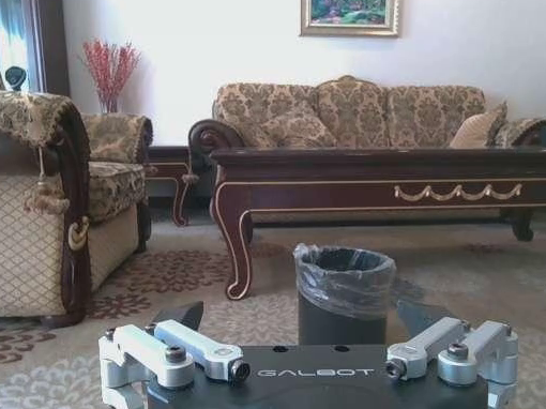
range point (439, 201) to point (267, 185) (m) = 0.59
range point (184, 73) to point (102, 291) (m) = 2.25
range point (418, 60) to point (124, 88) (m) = 2.35
